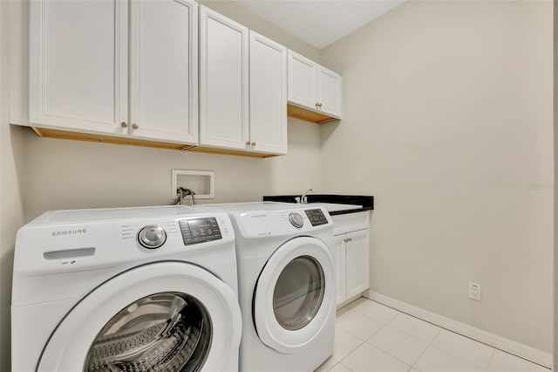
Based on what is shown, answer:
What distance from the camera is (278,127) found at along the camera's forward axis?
194cm

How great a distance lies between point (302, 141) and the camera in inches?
102

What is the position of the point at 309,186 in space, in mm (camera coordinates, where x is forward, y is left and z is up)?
(2646, -335, -5)

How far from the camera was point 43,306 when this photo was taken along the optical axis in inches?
26.9

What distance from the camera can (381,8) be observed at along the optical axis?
2107mm

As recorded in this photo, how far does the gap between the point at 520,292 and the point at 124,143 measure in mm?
2649

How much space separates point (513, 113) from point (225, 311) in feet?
6.59

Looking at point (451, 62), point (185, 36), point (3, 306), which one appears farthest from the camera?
point (451, 62)

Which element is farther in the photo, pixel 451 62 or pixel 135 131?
pixel 451 62

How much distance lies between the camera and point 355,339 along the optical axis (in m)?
1.67

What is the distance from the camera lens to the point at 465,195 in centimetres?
172

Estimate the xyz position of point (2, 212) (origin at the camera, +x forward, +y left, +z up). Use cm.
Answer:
(92, 105, -10)

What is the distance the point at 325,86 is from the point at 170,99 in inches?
58.3

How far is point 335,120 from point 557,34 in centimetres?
168

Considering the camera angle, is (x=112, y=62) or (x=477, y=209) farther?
(x=477, y=209)

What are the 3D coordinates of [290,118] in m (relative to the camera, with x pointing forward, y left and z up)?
(2.47, -0.12, 0.68)

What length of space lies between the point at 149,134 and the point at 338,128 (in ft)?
5.95

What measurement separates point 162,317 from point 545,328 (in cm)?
209

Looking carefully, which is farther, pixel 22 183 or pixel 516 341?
pixel 516 341

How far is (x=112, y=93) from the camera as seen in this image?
125 cm

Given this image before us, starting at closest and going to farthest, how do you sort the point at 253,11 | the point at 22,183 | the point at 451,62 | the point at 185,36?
the point at 22,183
the point at 185,36
the point at 451,62
the point at 253,11

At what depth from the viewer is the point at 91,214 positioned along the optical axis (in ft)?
3.70

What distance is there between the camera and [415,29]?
6.51ft
